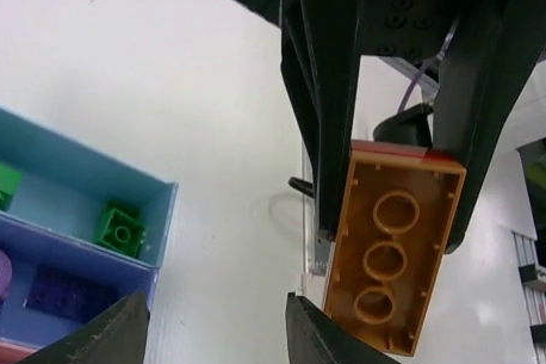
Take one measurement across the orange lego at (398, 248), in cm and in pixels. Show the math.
Physical span: about 3.1 cm
Edges: (336, 238), (441, 256)
Apparent span = sqrt((441 - 336)^2 + (256 - 238)^2) = 107 px
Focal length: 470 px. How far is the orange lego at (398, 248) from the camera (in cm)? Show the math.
Distance from the camera = focal length * physical span / apparent span = 470 * 3.1 / 107 = 13.6 cm
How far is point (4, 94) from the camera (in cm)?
38.9
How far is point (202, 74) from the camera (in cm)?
52.6
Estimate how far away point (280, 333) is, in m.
0.483
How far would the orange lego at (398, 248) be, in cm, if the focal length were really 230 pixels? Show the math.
Distance from the camera = focal length * physical span / apparent span = 230 * 3.1 / 107 = 6.7 cm
